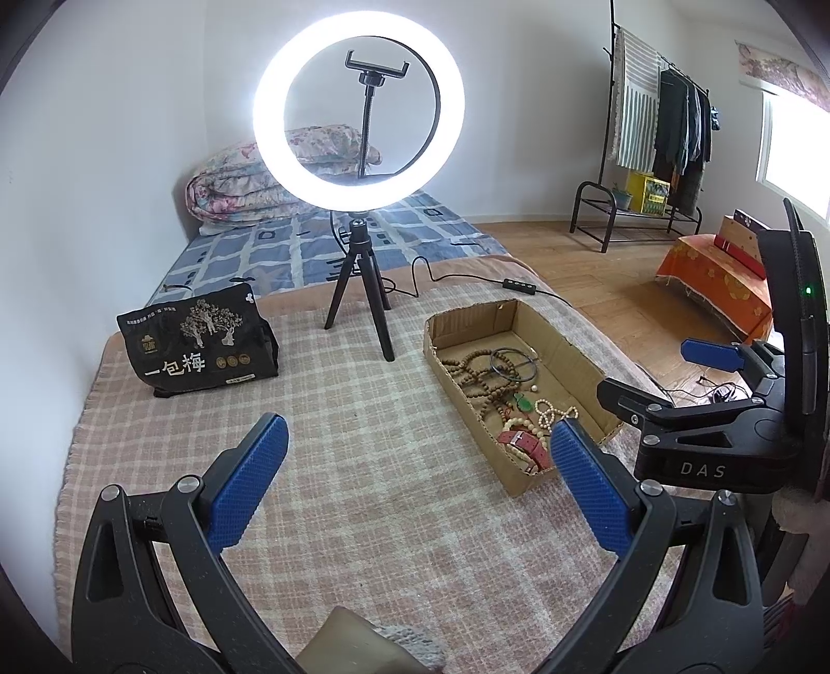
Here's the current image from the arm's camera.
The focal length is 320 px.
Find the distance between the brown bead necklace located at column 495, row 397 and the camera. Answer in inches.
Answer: 15.5
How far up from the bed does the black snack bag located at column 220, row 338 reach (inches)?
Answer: 5.4
